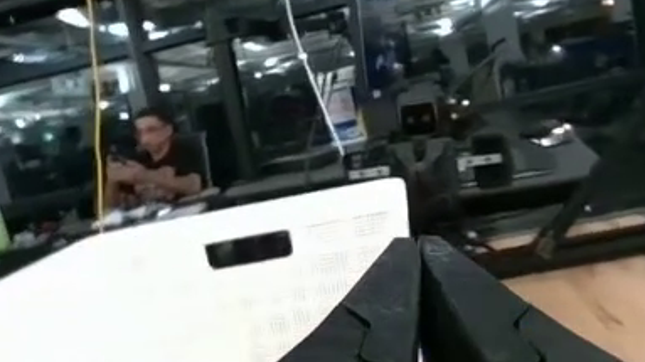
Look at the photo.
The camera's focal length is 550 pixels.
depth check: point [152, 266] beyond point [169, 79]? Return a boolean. False
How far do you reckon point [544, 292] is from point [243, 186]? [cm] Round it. 74cm.
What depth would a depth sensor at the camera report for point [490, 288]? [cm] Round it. 8cm.
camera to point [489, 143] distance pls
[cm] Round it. 60cm.
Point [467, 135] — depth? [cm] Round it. 62cm.
